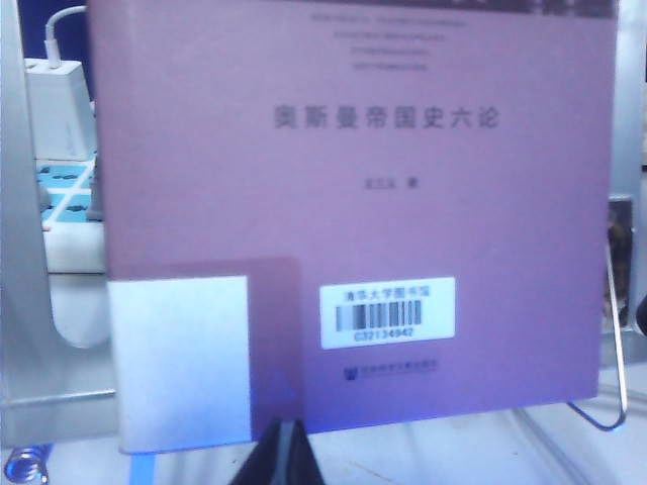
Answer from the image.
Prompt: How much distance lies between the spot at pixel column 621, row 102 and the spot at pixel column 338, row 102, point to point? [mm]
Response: ~137 millimeters.

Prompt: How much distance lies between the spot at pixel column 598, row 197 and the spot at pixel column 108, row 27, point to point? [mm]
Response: ~147 millimeters.

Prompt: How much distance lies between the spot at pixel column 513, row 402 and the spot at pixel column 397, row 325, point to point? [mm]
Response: ~49 millimeters.

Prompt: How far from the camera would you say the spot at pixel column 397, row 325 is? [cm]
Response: ~13.6 centimeters.

